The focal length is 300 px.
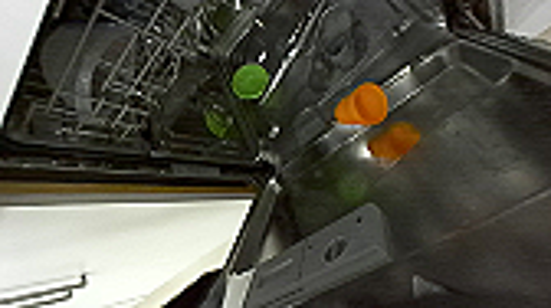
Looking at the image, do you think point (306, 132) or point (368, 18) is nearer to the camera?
point (368, 18)

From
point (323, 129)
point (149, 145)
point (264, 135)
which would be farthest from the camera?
point (264, 135)

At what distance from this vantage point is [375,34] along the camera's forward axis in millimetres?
619

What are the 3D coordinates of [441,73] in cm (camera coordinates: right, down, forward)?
(30.0, -14.6, 53.5)

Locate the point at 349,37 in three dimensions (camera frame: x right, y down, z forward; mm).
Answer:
(166, -262, 662)

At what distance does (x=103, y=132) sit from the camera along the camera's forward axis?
1.798 feet

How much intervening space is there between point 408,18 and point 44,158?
2.264ft

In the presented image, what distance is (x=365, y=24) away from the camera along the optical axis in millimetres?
627

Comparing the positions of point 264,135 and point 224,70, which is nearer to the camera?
point 224,70

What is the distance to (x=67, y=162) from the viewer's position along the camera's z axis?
49.5cm

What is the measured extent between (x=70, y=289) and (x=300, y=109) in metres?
0.795

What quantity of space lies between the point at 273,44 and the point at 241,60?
94 millimetres

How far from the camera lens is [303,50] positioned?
0.750m

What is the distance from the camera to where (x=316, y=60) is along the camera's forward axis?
2.582 feet

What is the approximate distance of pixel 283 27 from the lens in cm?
70.9

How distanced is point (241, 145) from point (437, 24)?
53.3cm

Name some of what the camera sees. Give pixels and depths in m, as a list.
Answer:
- green bowl (250, 80): 0.925 m
- orange bowl (362, 103): 0.514 m

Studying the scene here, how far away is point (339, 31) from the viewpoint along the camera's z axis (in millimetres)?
675
